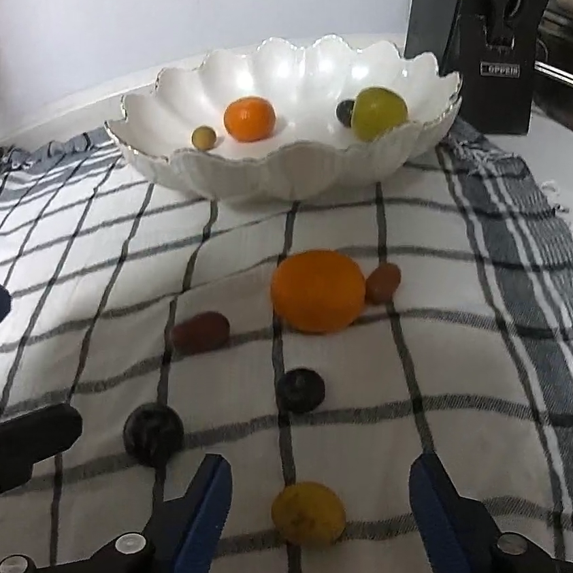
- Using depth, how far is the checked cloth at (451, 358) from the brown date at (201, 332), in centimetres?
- 12.6 cm
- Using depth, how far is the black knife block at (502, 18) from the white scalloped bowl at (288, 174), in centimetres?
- 24.7 cm
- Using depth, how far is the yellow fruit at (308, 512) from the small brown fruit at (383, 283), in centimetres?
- 12.6 cm
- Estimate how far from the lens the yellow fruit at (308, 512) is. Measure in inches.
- 5.6 in
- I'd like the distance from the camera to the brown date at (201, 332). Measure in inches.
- 8.2 in
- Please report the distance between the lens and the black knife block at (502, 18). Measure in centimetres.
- 24.4 cm
